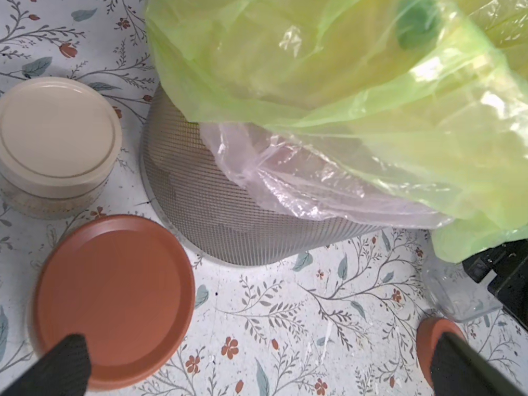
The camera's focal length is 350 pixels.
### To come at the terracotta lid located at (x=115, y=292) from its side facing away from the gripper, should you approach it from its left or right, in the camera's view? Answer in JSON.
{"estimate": "left"}

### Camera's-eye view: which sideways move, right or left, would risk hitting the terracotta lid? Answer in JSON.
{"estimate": "left"}

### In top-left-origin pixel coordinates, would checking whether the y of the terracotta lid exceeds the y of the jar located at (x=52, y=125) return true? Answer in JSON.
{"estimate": "yes"}

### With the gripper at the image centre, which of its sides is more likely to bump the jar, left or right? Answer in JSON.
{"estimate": "left"}

